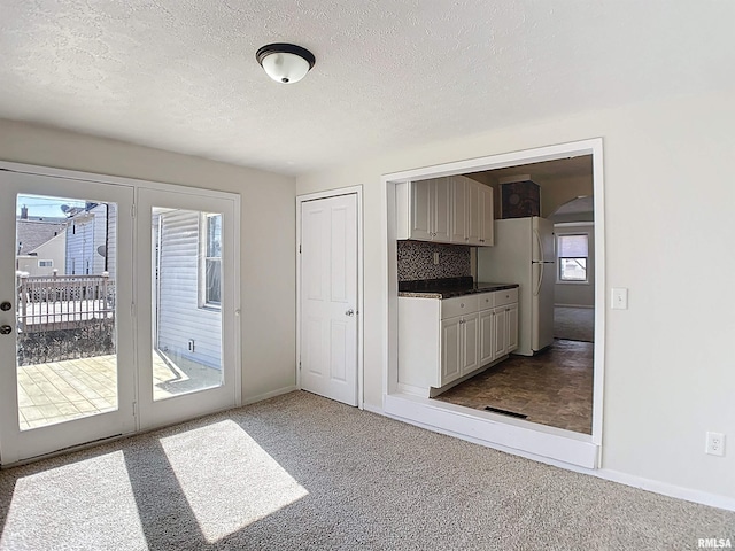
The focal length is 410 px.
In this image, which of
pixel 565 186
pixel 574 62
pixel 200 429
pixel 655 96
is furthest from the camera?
pixel 565 186

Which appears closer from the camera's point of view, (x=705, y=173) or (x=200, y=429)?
(x=705, y=173)

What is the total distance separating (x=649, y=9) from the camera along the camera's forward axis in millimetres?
1587

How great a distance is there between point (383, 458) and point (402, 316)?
137 centimetres

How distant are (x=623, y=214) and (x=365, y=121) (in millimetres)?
1758

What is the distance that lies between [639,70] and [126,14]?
235cm

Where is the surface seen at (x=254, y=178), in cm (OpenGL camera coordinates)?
(-114, 97, -413)

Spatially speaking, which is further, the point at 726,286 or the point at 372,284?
the point at 372,284

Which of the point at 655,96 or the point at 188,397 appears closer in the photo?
the point at 655,96

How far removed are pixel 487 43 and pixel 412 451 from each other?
2601 millimetres

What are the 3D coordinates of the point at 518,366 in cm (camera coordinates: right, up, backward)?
(183, -111, -498)

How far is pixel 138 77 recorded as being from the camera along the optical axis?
7.02 feet

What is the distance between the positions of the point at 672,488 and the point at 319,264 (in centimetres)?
325

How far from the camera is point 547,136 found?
2.83 m

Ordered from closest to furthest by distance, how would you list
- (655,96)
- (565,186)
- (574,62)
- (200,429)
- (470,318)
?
(574,62), (655,96), (200,429), (470,318), (565,186)

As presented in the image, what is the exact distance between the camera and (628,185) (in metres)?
2.54

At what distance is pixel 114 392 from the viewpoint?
323 centimetres

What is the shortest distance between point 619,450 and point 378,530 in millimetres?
1610

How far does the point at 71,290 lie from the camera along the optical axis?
9.95 ft

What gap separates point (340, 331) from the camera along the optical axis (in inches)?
161

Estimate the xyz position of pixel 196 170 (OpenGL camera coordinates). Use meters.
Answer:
(-1.54, 0.95, -3.71)

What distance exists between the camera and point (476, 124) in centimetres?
289

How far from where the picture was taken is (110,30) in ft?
5.62
